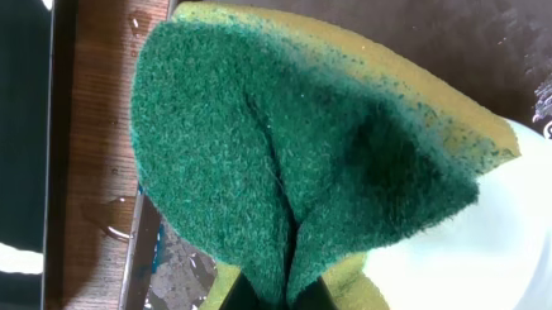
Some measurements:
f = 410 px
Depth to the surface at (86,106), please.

It's roughly 215 mm from the lens.

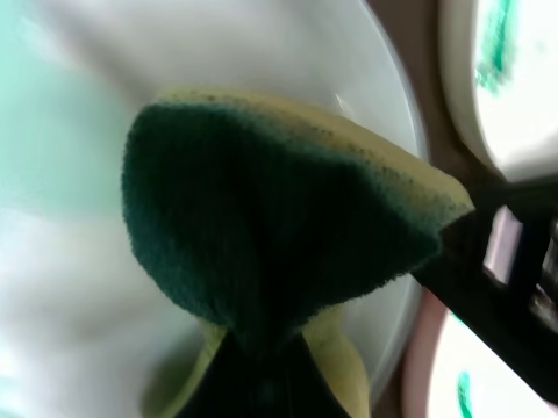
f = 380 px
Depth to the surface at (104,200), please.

It's roughly 96 mm from the lens.

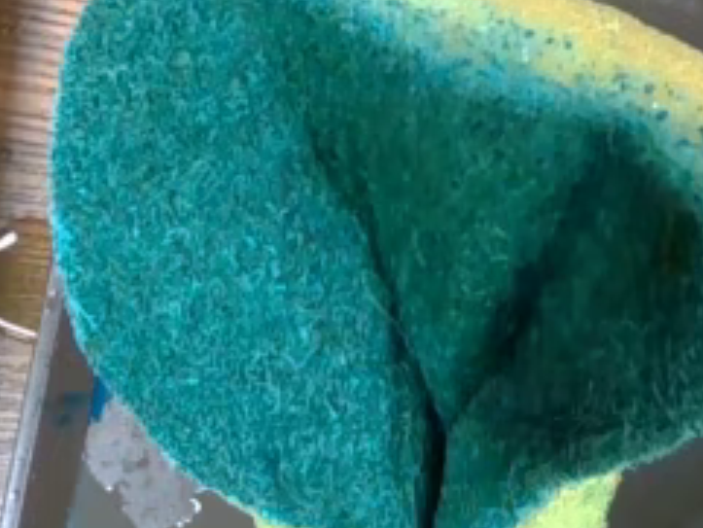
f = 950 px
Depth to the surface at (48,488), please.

It's roughly 225 mm from the lens.

